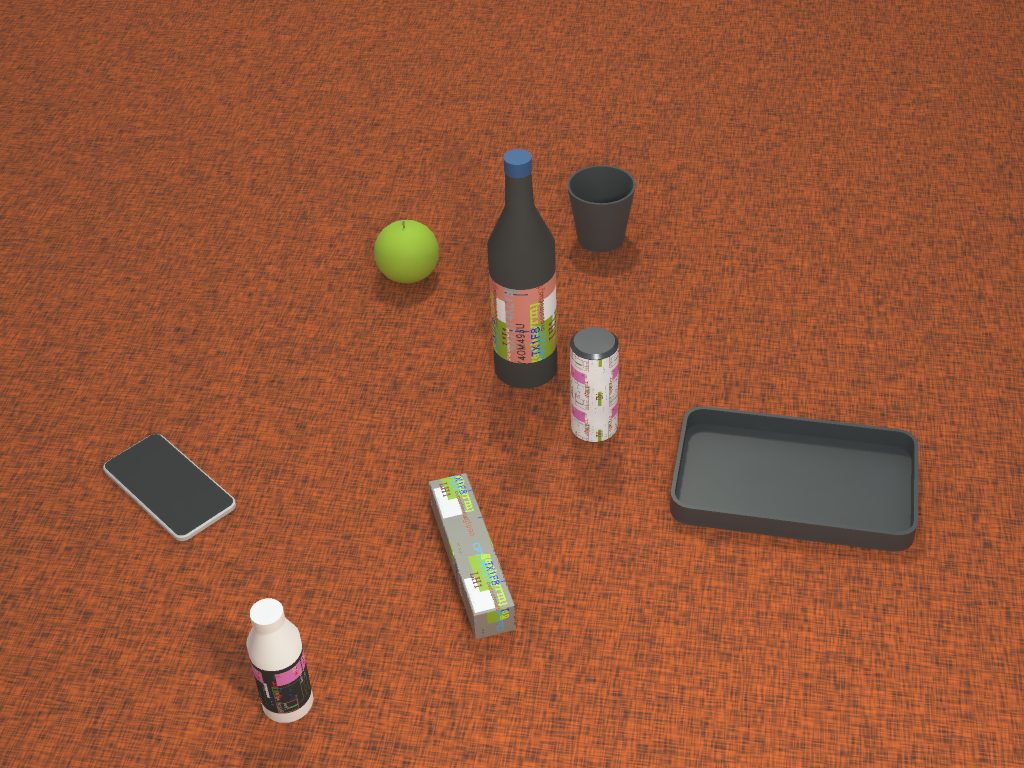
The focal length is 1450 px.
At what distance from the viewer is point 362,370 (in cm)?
175.2

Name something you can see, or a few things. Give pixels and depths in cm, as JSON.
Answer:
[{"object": "can", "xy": [594, 384], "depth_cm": 158.1}, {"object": "bottle", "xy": [278, 663], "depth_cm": 132.3}]

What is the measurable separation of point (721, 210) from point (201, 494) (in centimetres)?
80.8

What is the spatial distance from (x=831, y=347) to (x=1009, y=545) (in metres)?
0.35

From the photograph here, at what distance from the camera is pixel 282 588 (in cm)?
150.7

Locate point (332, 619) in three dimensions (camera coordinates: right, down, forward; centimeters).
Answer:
(-18.3, 24.0, 147.5)

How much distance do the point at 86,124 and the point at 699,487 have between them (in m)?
1.15

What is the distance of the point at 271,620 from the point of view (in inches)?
51.26

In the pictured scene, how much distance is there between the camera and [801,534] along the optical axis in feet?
5.00

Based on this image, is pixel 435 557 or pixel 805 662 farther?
pixel 435 557

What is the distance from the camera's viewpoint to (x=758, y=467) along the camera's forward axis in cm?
160.5

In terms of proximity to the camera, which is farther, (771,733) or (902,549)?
(902,549)

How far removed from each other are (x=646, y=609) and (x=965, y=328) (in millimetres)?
592

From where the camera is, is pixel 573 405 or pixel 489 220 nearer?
pixel 573 405

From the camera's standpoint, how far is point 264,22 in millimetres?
2394

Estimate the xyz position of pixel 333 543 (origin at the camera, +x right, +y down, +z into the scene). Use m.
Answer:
(-0.191, 0.171, 1.550)

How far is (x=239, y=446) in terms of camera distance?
1.66 metres

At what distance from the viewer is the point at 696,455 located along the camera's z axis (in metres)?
1.62
